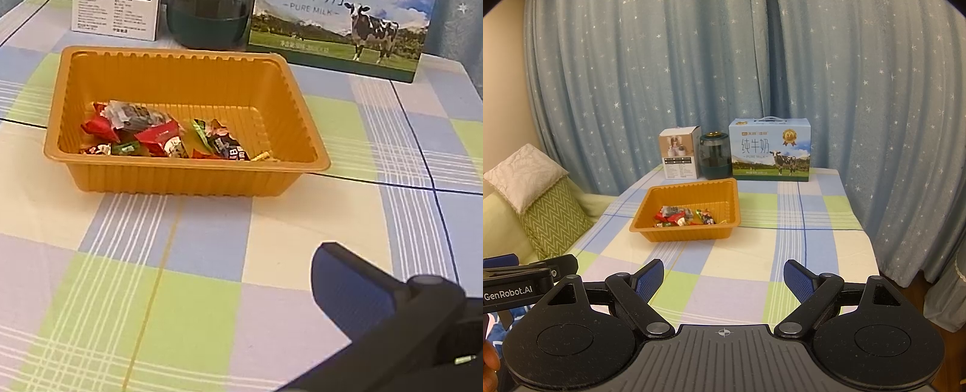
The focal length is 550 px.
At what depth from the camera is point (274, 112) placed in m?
0.66

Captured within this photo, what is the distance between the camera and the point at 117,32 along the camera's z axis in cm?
80.9

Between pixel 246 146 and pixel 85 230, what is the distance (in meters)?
0.22

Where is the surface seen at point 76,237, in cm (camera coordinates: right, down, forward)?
(-15.1, 4.0, 49.4)

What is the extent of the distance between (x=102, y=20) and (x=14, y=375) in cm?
59.0

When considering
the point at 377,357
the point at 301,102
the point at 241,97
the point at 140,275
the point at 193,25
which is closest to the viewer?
the point at 377,357

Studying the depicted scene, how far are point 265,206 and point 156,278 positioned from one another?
0.15m

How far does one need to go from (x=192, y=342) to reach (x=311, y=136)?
25.0cm

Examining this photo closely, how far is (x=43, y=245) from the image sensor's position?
478 mm

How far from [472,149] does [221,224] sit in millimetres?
396

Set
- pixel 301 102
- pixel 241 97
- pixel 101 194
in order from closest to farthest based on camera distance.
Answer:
pixel 101 194, pixel 301 102, pixel 241 97

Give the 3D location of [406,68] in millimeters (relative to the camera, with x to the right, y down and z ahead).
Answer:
(267, -192, 834)

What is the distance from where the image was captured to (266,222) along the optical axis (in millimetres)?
559

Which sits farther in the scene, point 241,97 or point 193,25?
point 193,25

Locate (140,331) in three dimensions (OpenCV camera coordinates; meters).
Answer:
(-0.077, 0.111, 0.431)

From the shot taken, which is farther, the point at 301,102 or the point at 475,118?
the point at 475,118

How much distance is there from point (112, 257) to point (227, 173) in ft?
0.45

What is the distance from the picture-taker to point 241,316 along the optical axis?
46.2 centimetres

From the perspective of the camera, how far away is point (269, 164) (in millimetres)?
525

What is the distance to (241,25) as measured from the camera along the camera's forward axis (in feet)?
2.66

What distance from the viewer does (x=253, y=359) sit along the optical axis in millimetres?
430

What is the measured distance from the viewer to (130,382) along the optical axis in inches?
15.54

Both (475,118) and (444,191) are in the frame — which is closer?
(444,191)
